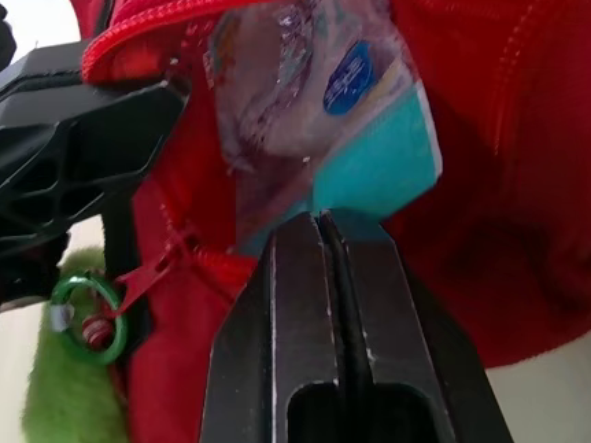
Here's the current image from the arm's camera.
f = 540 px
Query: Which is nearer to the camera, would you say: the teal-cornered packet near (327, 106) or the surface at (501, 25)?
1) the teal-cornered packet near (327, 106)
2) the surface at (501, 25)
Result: 2
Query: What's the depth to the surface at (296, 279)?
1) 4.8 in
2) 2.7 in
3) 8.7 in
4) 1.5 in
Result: 2
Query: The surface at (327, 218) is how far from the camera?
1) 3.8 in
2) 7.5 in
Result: 1
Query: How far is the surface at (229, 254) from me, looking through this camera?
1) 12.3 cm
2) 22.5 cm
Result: 1
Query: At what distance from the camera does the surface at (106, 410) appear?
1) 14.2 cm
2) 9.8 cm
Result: 1
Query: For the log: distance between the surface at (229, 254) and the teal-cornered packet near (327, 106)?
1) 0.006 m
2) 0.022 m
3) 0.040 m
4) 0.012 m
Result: 3
